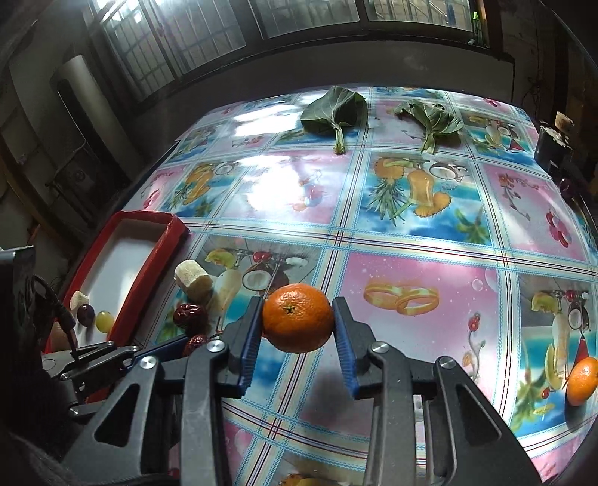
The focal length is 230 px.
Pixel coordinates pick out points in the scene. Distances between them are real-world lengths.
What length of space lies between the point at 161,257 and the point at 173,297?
4.2 cm

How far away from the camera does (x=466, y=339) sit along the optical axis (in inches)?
4.31

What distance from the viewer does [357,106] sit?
0.952 ft

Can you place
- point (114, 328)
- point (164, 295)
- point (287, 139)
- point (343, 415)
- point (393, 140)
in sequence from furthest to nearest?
point (287, 139), point (393, 140), point (164, 295), point (114, 328), point (343, 415)

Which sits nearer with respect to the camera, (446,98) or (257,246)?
(257,246)

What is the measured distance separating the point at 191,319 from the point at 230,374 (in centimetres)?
10.8

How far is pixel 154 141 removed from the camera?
145.8 centimetres

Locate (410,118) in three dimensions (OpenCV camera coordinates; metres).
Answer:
(0.172, -0.193, 0.275)

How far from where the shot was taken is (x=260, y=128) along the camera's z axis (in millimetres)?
373

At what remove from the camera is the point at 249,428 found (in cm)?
11.3

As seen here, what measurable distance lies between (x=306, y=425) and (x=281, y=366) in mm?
44

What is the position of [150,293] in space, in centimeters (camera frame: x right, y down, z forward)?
(-15.5, 5.0, 20.5)

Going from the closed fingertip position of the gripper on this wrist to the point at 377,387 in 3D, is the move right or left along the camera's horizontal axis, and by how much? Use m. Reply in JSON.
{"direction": "right", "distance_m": 0.026}

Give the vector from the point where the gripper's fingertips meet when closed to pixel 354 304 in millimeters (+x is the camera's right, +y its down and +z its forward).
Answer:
(38, 3, 19)

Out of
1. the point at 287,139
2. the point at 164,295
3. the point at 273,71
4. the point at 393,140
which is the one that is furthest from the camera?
the point at 273,71

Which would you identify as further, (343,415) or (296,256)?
(296,256)

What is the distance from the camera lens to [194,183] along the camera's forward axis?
1.040ft

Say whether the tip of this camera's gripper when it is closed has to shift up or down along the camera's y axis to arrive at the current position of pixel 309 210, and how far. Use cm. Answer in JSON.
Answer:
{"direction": "up", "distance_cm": 7.0}

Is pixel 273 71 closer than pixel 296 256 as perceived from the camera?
No

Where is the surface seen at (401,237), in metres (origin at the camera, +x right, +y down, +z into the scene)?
(0.084, -0.007, 0.169)

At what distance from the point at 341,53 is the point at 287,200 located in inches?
41.35

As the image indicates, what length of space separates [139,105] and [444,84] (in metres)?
2.175

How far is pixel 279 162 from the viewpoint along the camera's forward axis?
280 mm

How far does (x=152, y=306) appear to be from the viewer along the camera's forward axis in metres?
0.195

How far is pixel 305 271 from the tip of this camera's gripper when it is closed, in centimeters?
4.8

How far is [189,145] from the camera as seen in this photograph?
44.2cm

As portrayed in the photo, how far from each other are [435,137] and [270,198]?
23.0 cm
